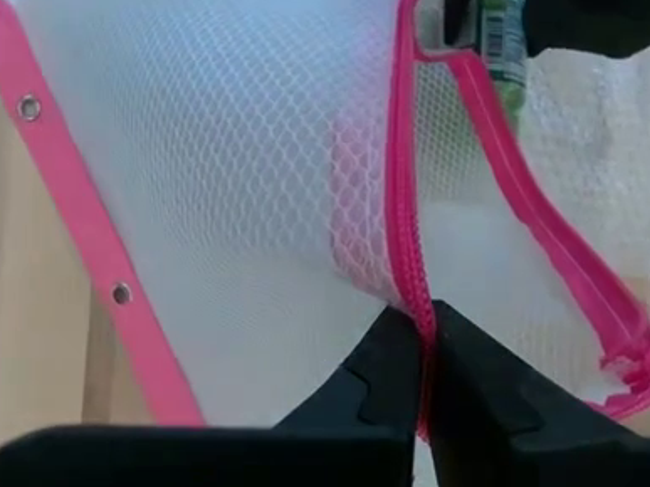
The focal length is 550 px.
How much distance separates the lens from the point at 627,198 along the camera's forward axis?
1.137 feet

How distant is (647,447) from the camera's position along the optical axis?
0.108 ft

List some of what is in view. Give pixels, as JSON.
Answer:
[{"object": "white mesh pouch", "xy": [261, 180]}]

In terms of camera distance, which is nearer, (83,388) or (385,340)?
(385,340)

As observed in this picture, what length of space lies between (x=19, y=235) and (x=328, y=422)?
277mm

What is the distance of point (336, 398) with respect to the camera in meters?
0.066

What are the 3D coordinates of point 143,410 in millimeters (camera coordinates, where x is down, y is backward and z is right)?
(88, -294, -96)

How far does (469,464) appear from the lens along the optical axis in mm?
67

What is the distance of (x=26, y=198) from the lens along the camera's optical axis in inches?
11.35

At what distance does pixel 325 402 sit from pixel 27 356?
27.1 centimetres

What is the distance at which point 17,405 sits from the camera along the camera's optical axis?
0.285 metres

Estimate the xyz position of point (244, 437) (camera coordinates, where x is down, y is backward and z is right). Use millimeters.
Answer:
(13, -36, -5)

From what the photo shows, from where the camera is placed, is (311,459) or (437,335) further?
(437,335)

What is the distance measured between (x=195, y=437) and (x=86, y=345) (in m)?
0.283

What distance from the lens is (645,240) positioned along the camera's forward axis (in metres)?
0.347

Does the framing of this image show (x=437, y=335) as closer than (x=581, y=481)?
No

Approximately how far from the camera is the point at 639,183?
349 millimetres
